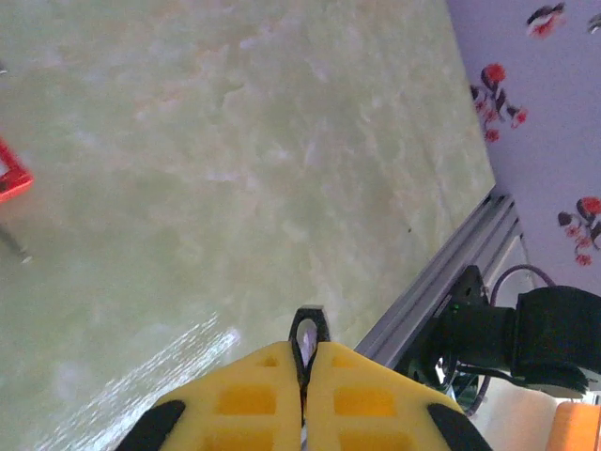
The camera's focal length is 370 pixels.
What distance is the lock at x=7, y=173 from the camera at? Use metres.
0.141 metres
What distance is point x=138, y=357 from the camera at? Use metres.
0.187 metres
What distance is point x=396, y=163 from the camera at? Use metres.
0.374 metres
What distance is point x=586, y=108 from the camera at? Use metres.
0.506 metres
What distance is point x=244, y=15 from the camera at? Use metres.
0.257 metres
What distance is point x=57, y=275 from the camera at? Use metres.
0.166 metres
